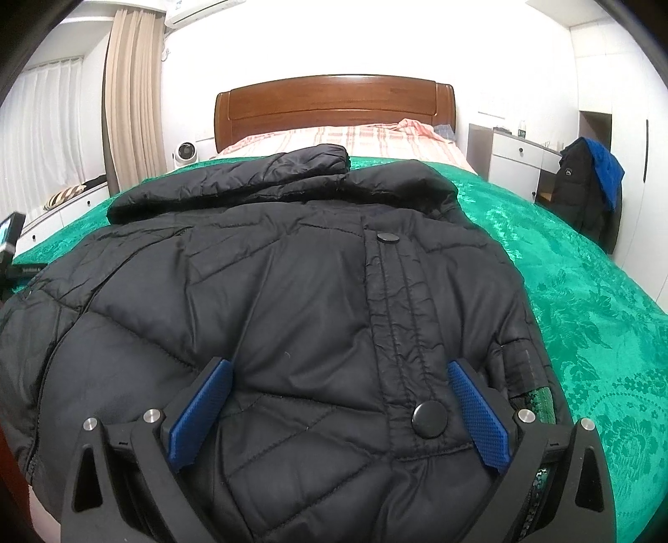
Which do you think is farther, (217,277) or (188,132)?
(188,132)

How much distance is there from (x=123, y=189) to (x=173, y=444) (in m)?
2.686

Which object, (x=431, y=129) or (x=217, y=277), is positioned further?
(x=431, y=129)

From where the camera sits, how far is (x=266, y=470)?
6.7cm

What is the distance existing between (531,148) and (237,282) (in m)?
1.800

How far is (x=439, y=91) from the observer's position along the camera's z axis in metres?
1.346

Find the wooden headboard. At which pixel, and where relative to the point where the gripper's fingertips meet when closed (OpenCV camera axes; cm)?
(334, 102), offset (-1.7, -132.5, 138.3)

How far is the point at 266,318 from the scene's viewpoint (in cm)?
11.3

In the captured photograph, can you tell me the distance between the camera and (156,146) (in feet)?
6.307

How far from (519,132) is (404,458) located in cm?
211.5

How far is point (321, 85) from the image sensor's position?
1476 millimetres

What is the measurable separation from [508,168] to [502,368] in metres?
1.668

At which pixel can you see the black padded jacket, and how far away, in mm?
(272, 301), 118 mm

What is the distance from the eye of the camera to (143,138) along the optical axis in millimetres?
1688

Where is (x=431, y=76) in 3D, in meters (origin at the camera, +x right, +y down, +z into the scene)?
(0.701, -1.539, 1.351)

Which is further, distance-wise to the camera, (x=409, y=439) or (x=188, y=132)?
(x=188, y=132)

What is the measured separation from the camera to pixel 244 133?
68.00 inches

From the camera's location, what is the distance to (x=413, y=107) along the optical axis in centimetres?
143.2

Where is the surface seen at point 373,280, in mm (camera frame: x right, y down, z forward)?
(18, -2, 130)

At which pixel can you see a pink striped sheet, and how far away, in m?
(355, 138), 1.372 m
